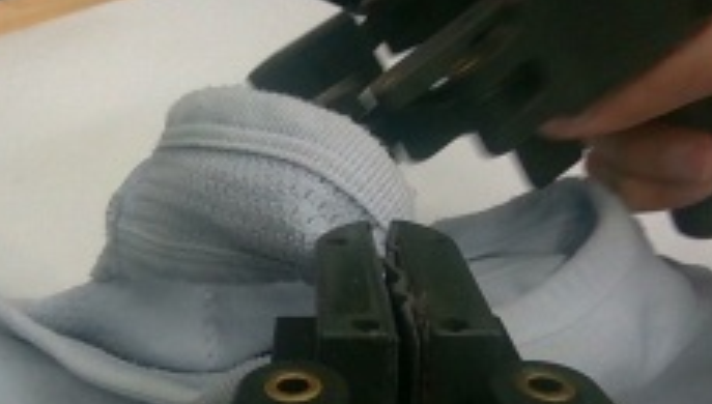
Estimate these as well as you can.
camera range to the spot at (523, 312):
0.162 meters
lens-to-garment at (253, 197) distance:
0.138 meters
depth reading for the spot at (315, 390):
0.072 meters
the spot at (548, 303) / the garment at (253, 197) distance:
0.077 meters
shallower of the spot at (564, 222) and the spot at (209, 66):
The spot at (564, 222)
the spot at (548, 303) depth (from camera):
0.165 meters
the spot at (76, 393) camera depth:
0.204 meters
